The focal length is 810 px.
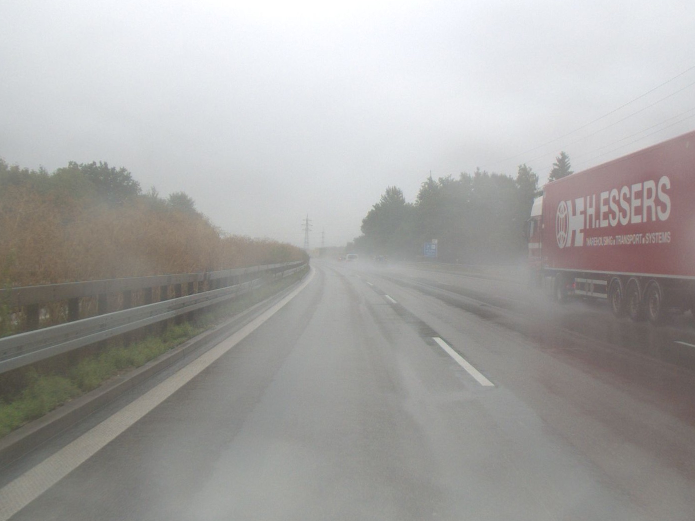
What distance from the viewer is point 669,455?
630cm

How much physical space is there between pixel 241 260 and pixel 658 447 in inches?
877

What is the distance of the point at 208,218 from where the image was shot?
2502 centimetres

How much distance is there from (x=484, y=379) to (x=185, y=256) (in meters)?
9.65

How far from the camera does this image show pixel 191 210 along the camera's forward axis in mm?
22113

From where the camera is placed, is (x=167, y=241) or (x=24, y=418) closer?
(x=24, y=418)

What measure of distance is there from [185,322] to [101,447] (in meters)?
8.93

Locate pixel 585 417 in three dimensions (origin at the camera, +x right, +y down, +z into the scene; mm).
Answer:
(2242, 1415, 7553)

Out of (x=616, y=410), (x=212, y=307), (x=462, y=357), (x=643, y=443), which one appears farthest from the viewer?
(x=212, y=307)

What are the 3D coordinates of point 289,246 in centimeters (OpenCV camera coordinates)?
(-336, -78, 4642)

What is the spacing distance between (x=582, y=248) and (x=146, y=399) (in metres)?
18.0

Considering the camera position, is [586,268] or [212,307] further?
[586,268]

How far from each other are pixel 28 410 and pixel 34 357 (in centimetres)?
102

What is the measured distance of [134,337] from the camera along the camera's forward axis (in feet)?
43.2

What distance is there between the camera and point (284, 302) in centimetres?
2750

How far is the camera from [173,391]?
30.5 feet

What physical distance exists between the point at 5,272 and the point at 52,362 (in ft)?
3.45

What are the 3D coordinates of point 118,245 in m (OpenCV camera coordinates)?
(-3.77, -0.24, 13.38)

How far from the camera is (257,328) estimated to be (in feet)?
57.5

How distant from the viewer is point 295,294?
33427 mm

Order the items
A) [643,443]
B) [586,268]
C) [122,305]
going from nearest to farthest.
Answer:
[643,443], [122,305], [586,268]

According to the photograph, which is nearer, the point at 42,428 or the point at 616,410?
the point at 42,428

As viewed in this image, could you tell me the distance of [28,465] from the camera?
591cm
